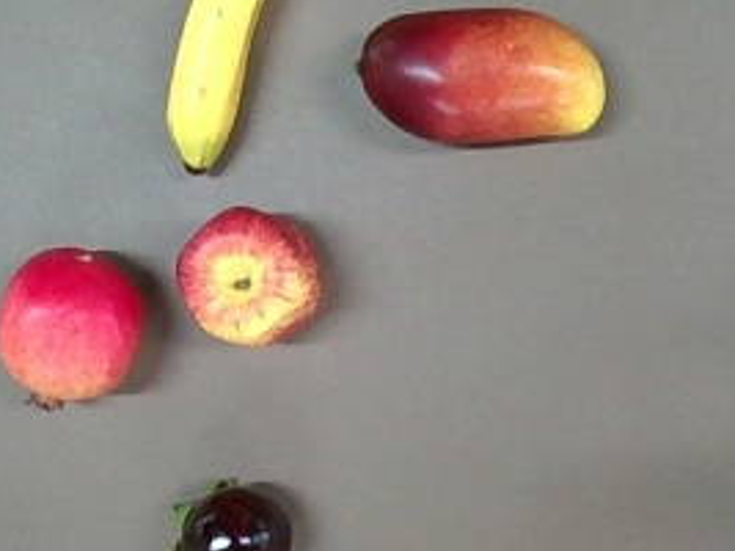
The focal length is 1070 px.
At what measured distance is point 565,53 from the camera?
529 millimetres

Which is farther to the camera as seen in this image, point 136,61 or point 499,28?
point 136,61

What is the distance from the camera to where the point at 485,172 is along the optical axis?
22.90 inches

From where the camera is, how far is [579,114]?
0.54 m

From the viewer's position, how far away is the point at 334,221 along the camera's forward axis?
59.4cm

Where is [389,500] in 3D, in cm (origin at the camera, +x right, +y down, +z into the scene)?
(1.3, 12.7, 59.6)

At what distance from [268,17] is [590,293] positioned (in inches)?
8.93

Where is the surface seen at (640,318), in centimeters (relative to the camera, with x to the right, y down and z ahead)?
(14.8, 2.3, 57.3)

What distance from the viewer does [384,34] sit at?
1.785 feet

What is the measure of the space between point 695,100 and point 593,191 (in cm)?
7.0

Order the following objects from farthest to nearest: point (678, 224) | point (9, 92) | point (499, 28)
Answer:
point (9, 92), point (678, 224), point (499, 28)

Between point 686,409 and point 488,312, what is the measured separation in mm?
121

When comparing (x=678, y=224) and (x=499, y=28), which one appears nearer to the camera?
(x=499, y=28)

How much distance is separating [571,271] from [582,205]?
0.117 ft

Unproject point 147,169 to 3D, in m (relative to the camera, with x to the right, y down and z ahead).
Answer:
(-0.120, -0.057, 0.606)

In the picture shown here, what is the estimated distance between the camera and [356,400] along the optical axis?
0.60 meters

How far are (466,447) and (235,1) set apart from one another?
0.862 feet

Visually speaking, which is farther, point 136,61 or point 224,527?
point 136,61

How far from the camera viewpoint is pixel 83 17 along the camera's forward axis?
0.61m

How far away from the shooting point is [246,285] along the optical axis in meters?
0.54

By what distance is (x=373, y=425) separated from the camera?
1.954ft

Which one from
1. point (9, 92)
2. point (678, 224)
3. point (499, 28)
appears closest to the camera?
point (499, 28)

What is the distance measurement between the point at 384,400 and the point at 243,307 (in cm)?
10.6
